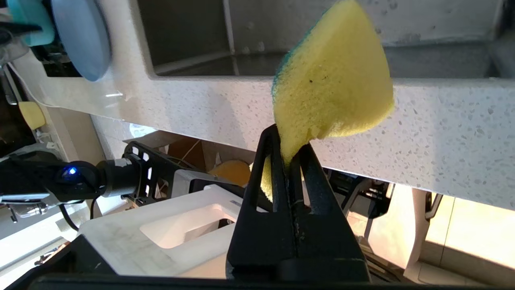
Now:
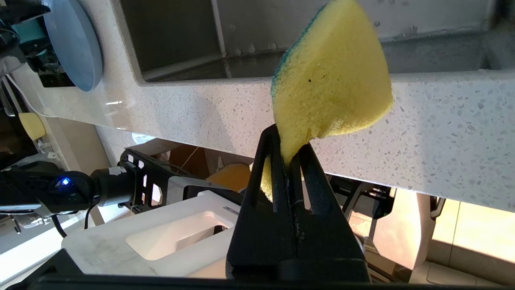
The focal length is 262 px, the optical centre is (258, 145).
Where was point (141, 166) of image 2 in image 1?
[146, 159]
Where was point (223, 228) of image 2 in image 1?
[228, 222]
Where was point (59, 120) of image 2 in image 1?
[60, 110]
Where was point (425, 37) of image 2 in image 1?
[433, 43]
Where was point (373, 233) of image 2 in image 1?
[368, 232]
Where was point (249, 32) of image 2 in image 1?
[259, 31]
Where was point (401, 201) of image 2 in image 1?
[397, 202]
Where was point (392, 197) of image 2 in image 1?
[389, 198]
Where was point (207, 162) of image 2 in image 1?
[204, 157]
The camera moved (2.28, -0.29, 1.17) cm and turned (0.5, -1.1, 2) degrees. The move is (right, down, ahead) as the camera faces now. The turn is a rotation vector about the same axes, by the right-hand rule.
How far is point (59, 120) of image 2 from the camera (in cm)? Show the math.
In image 1: (60, 110)
Lens distortion: small
Corrected for the turn = (60, 110) rotated by (-0.5, 1.1, -2) degrees = (67, 120)
Parallax in x = 67 - 59 = 8 px, too small to triangulate
Depth: about 107.8 cm
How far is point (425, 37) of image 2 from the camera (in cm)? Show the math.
In image 1: (433, 43)
Lens distortion: small
Corrected for the turn = (433, 43) rotated by (-0.5, 1.1, -2) degrees = (436, 38)
Parallax in x = 436 - 425 = 11 px
Pixels from centre = 436 - 258 = 178 px
Depth = (focal length * move right - pixels from centre * move ahead) / parallax = (262 * 2.28 - 178 * 1.17) / 11 = (597.36 - 208.26) / 11 = 389.1 / 11 = 35.4 cm
